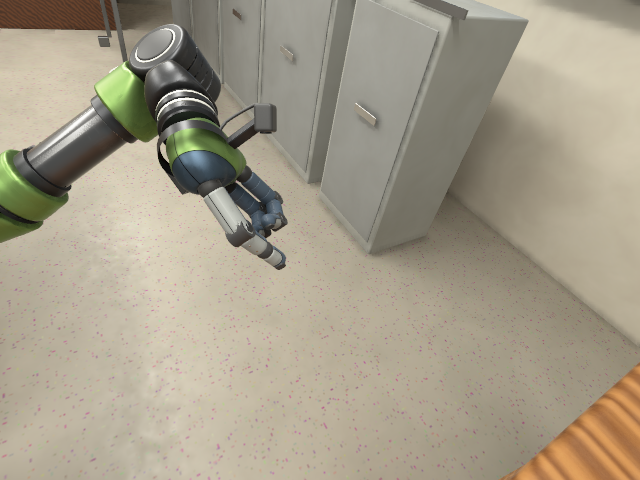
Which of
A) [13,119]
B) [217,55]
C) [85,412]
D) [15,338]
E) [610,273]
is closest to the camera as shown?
[85,412]

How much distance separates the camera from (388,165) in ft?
5.85

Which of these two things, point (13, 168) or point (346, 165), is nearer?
point (13, 168)

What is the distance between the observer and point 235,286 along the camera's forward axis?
1.83m

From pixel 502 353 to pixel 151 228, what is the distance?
1966mm

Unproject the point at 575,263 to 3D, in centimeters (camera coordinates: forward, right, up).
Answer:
(213.3, 150.4, -13.8)

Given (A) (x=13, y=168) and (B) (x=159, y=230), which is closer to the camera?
(A) (x=13, y=168)

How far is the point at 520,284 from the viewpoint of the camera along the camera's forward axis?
2.17m

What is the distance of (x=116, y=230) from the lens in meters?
1.98

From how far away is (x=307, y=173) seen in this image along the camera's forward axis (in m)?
2.54

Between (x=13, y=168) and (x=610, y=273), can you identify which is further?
(x=610, y=273)

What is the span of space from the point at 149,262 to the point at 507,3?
97.38 inches

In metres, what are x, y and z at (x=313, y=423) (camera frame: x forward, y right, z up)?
(1.410, -0.025, -0.714)

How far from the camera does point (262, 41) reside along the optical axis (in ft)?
8.67

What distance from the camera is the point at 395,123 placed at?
167.3cm

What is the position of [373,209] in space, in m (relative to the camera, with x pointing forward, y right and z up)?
(1.976, 0.292, 0.166)

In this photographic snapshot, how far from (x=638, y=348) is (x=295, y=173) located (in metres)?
2.29

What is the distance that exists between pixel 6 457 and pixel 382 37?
211.5 centimetres

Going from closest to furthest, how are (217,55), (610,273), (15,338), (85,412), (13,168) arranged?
1. (13,168)
2. (85,412)
3. (15,338)
4. (610,273)
5. (217,55)

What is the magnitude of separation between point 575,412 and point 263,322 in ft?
4.79

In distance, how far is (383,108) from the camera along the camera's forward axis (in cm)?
171.6

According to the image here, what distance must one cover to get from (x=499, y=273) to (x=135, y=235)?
2131 millimetres

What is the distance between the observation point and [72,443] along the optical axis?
48.81 inches
